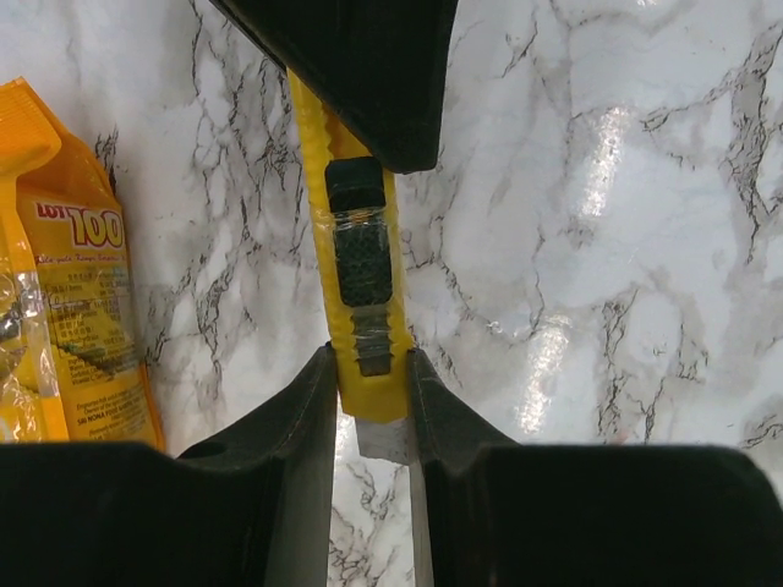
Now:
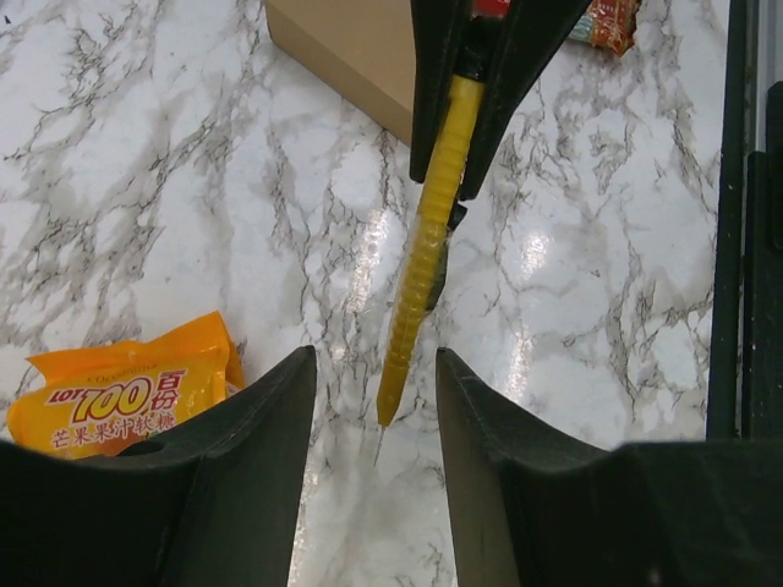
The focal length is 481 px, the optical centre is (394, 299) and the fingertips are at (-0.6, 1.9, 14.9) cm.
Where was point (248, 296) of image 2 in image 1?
[111, 60]
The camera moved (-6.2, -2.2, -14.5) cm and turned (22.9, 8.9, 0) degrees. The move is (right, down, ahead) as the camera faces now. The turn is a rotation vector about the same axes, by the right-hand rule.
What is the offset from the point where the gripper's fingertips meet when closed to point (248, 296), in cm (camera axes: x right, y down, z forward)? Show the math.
Match in image 1: (111, 60)
Lens distortion: small
With the camera's turn undone = (111, 60) rotated by (-22.9, -8.9, 0) degrees = (39, 257)
Disparity in x = 39 - 248 = -209 px
Pixels from centre = 39 - 394 = -355 px
Depth = (focal length × move right - pixels from centre × move ahead) / disparity = (481 × (-6.2) - (-355) × (-14.5)) / (-209) = (-2982.2 - 5147.5) / (-209) = -8129.7 / (-209) = 38.9 cm
Right of the camera = (x - centre x) × depth / focal length = (248 - 394) × 38.9 / 481 = -11.8 cm
Down from the camera = (y - centre y) × depth / focal length = (296 - 299) × 38.9 / 481 = -0.2 cm
Offset = (right, down, depth) - fingertips = (-11.8, -0.2, 38.9) - (-0.6, 1.9, 14.9) = (-11.2, -2.1, 24.0) cm
Between the fingers? no
